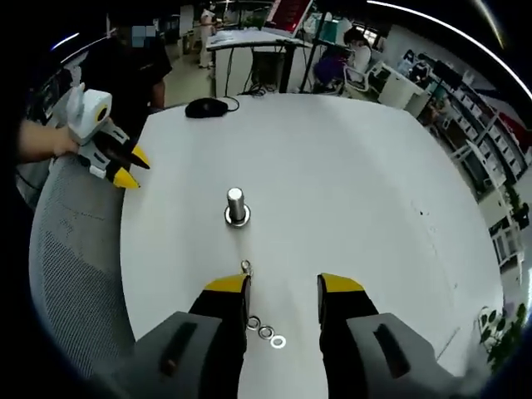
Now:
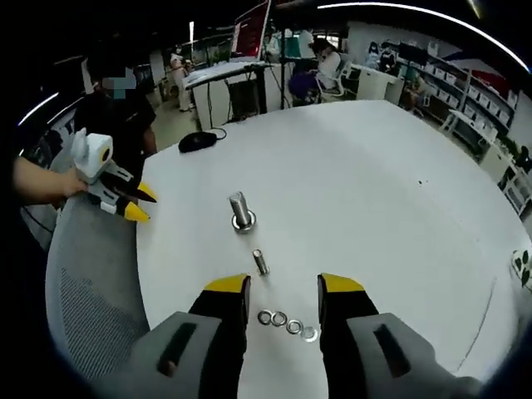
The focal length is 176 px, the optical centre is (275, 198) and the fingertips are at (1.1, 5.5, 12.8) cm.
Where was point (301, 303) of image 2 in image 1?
[277, 309]
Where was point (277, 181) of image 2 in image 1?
[280, 175]
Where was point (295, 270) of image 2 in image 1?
[281, 273]
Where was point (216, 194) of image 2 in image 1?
[214, 173]
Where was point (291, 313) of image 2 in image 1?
[266, 319]
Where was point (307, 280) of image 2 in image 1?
[290, 285]
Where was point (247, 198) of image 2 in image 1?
[245, 192]
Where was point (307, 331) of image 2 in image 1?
[276, 338]
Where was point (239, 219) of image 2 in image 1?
[233, 213]
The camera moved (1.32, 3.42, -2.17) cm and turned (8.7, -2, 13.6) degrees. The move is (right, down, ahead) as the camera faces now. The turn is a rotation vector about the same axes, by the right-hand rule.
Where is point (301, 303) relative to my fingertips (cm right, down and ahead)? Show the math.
In image 1: (277, 309)
Lens distortion: too large to triangulate
Estimated depth ≈ 18.4 cm
Right of the camera ≈ 3.1 cm
Down from the camera ≈ 12.7 cm
Offset = (right, down, depth) - fingertips = (3.1, 12.7, 18.4) - (1.1, 5.5, 12.8) = (2.0, 7.2, 5.6) cm
Would the fingertips close on that exact spot? no
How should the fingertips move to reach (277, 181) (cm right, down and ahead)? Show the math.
In image 1: (280, 175)
Lens distortion: small
Corrected for the turn = (280, 175) rotated by (-8.7, 2, -13.6) degrees = (284, 200)
Disparity in y = 200 - 181 = 19 px
Pixels from centre = 200 - 198 = 2 px
Depth = (focal length * move down - pixels from centre * move ahead) / disparity = (176 * 3.42 - 2 * (-2.17)) / 19 = (601.92 - (-4.34)) / 19 = 606.26 / 19 = 31.9 cm
Right of the camera ≈ 0.2 cm
Down from the camera ≈ -3.1 cm
Offset = (right, down, depth) - fingertips = (0.2, -3.1, 31.9) - (1.1, 5.5, 12.8) = (-0.9, -8.6, 19.1) cm
Would the fingertips close on that exact spot? no
